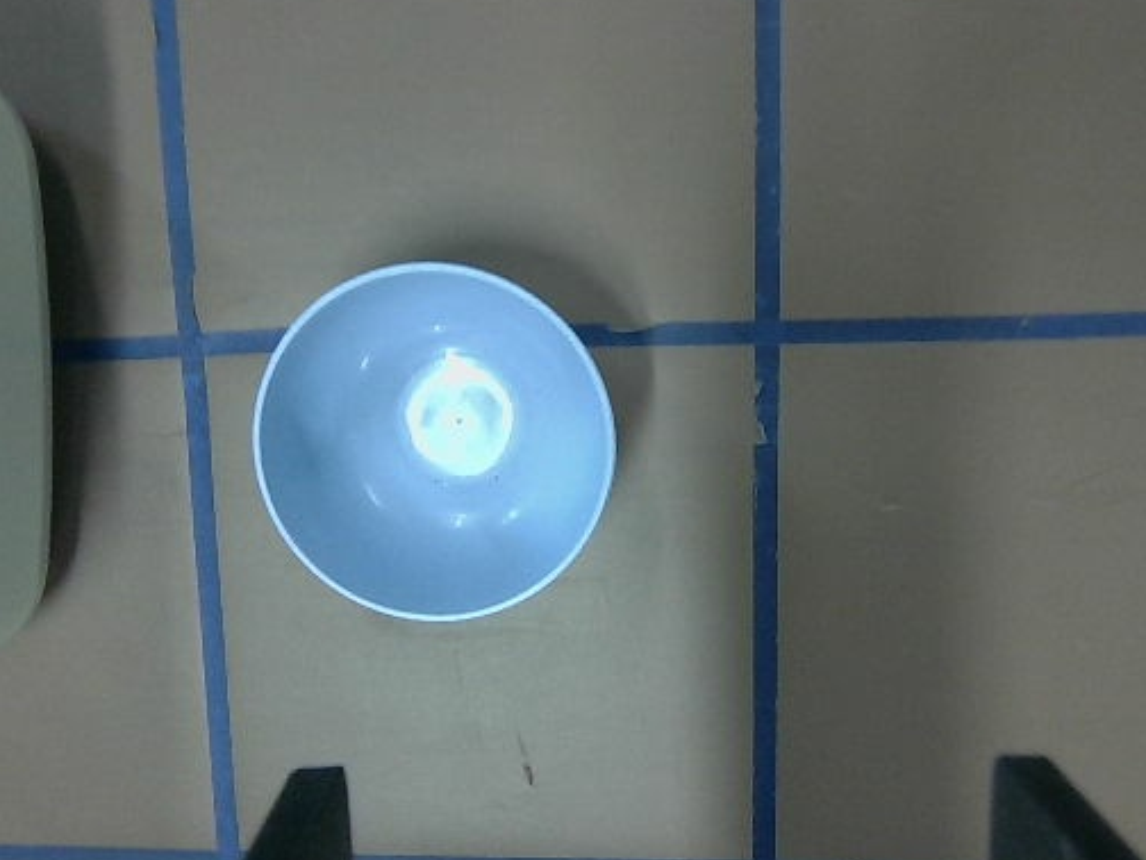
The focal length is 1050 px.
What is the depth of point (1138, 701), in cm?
43.6
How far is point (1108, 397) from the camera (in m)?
0.42
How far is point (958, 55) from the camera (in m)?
0.40
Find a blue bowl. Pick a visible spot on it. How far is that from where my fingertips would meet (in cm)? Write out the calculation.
Where the fingertips would meet: at (663, 785), depth ≈ 16.0 cm
Blue bowl: at (435, 426), depth ≈ 43.8 cm
Ahead = object depth − fingertip depth = 43.8 − 16.0 = 27.8 cm
Right of the fingertips ≈ -7.3 cm
Down from the fingertips ≈ -4.9 cm
Distance = √(ahead² + right² + down²) = √(27.8² + (-7.3)² + (-4.9)²) = 29.2 cm
